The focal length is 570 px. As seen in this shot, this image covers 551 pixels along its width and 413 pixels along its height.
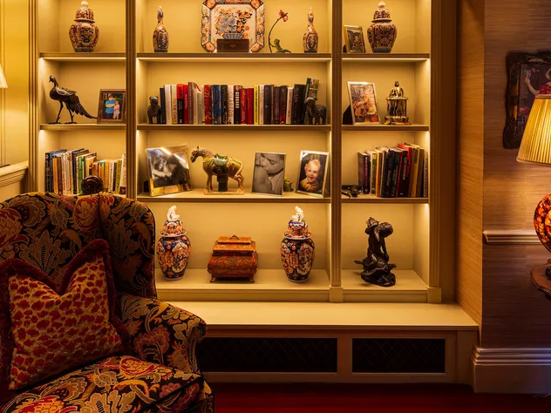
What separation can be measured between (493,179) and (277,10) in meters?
1.59

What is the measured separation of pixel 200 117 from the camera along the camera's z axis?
10.8 feet

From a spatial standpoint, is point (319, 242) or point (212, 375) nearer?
point (212, 375)

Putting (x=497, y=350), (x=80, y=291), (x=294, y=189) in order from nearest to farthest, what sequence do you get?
(x=80, y=291) → (x=497, y=350) → (x=294, y=189)

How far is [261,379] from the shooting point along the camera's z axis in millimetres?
3020

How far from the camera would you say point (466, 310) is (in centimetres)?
317

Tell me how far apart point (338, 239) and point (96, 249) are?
1583mm

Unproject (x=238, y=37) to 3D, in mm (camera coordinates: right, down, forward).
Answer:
(-218, -997, 3328)

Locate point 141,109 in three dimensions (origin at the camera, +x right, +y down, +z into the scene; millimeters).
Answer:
(-784, -569, 3313)

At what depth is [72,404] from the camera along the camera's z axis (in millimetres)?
1702

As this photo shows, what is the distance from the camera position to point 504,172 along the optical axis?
2869 mm

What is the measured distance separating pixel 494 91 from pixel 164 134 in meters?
1.89

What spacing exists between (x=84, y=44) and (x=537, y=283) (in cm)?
263

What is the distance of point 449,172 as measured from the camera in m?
3.26

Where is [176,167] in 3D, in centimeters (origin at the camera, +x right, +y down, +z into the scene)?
(-59, -23, 338)

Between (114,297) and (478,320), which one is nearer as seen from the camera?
(114,297)

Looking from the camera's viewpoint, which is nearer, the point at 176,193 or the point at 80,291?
the point at 80,291

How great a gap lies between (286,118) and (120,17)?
3.97 ft

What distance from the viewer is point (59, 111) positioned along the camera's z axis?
3.28 m

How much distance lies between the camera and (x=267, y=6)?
3.42 meters

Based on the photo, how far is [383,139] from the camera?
11.6 ft

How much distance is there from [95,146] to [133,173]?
0.47m

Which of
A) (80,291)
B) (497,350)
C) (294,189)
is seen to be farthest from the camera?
(294,189)
